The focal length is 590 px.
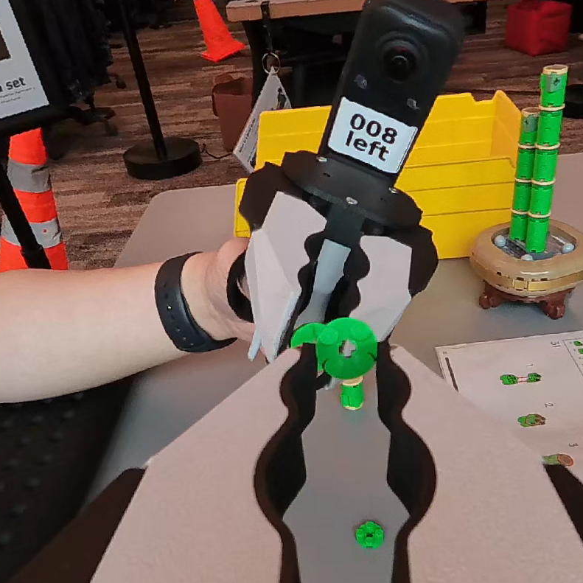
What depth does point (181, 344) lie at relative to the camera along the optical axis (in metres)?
0.415

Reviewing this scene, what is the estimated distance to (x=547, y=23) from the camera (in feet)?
14.049

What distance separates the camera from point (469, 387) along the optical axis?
1.398ft

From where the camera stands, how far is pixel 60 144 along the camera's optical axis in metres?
3.786

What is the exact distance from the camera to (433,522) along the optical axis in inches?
3.08

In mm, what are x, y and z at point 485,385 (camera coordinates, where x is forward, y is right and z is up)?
(426, 148, -74)

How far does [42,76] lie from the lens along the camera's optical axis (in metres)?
0.955

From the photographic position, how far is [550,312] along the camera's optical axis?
19.00 inches

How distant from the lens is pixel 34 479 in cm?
37.9

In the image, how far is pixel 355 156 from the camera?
1.063 feet
